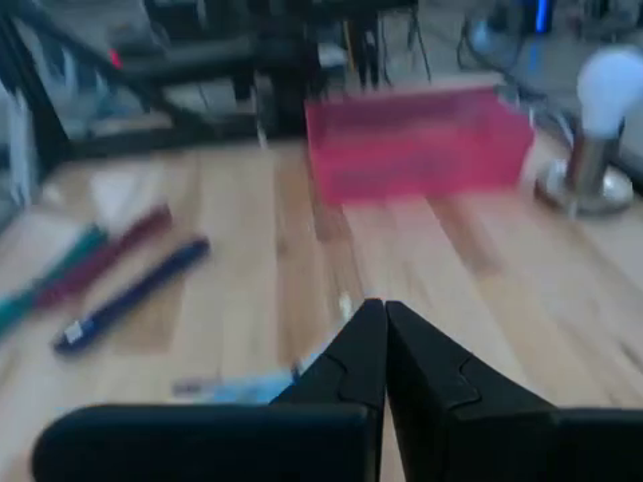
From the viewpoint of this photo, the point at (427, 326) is 8.8 cm away.
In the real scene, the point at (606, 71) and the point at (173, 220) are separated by 46.0 cm, point to point.
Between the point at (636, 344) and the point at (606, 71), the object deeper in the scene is the point at (606, 71).
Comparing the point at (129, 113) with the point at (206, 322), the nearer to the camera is the point at (206, 322).
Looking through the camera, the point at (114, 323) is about 37.7 cm away.
